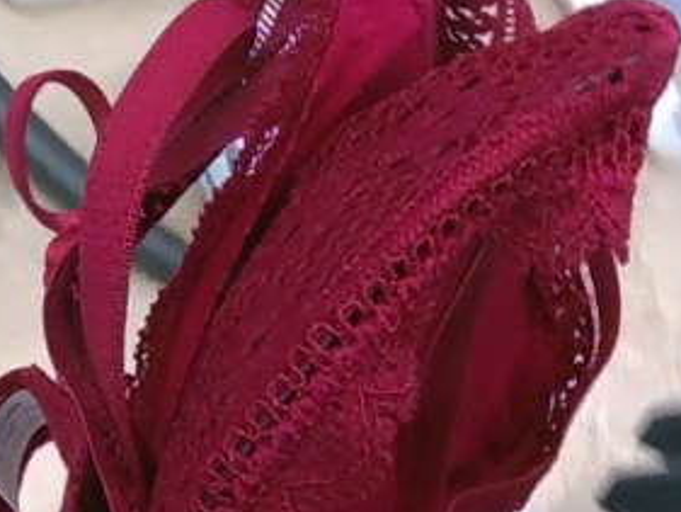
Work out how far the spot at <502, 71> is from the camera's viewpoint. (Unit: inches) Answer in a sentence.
The estimated depth of the spot at <502, 71> from the camera is 5.0 inches.
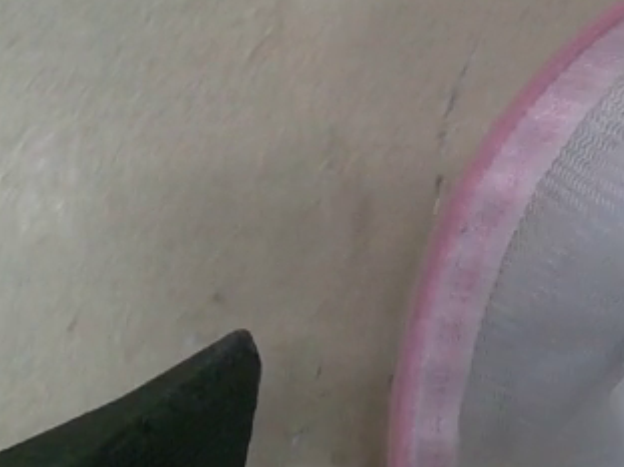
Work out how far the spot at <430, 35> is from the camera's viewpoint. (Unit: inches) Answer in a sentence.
The estimated depth of the spot at <430, 35> from the camera is 6.7 inches.
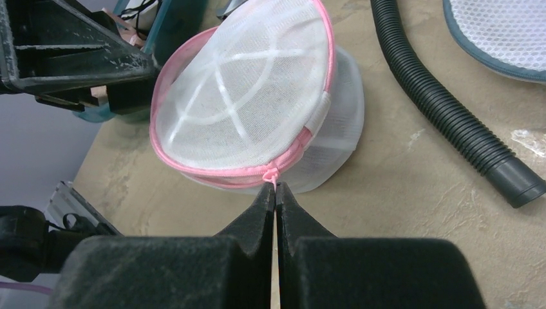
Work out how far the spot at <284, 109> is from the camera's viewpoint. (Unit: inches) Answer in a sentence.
The estimated depth of the spot at <284, 109> from the camera is 6.6 inches.
